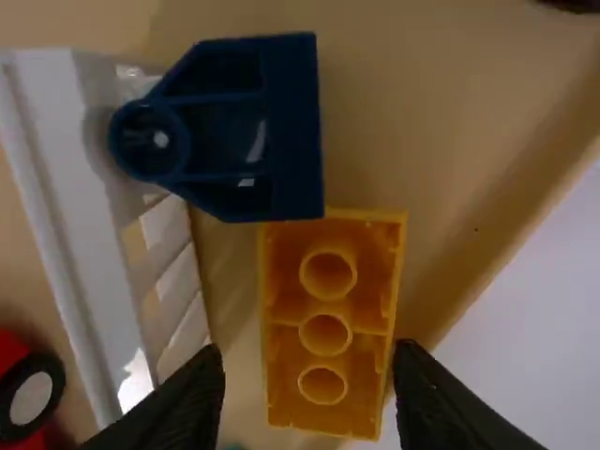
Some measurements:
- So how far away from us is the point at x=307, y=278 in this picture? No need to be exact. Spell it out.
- Eighty-five millimetres
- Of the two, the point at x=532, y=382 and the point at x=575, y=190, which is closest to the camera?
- The point at x=575, y=190
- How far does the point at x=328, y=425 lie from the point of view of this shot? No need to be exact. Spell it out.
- Ninety-seven millimetres
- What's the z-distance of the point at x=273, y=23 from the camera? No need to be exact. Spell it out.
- Eighty-eight millimetres
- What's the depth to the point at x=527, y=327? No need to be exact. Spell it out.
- One hundred eight millimetres
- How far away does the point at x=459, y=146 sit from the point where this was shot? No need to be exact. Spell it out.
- Ninety millimetres
